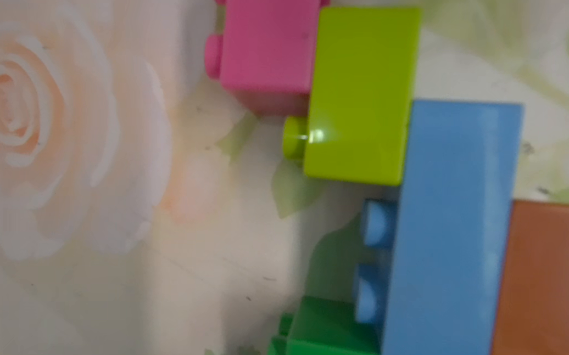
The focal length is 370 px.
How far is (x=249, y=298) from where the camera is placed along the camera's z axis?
11.2 cm

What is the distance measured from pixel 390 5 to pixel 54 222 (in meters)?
0.124

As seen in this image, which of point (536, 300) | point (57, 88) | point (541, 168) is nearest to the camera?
point (536, 300)

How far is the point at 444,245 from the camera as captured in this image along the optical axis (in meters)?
0.074

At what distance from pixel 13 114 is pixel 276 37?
0.103 metres

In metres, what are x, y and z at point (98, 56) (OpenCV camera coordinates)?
(-0.061, -0.037, 0.121)

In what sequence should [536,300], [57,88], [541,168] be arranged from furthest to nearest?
[57,88] → [541,168] → [536,300]

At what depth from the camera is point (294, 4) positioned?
0.083 meters

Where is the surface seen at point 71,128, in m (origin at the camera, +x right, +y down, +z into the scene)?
(-0.073, -0.015, 0.122)

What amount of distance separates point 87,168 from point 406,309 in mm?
106

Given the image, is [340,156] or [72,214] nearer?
[340,156]

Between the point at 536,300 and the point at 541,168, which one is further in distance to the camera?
the point at 541,168

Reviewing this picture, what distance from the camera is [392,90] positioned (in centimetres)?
7.8

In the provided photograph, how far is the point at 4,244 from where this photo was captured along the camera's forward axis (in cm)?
12.5

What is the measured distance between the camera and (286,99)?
0.088m

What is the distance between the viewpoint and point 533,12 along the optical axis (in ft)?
0.340

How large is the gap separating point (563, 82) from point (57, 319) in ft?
0.548

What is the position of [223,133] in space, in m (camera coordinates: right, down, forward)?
(-0.019, -0.012, 0.114)

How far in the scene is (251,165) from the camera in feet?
0.370

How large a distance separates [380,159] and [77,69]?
10.4 centimetres

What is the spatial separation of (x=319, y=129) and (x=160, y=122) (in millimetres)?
61

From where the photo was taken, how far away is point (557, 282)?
73 mm

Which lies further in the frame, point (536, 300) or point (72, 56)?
point (72, 56)
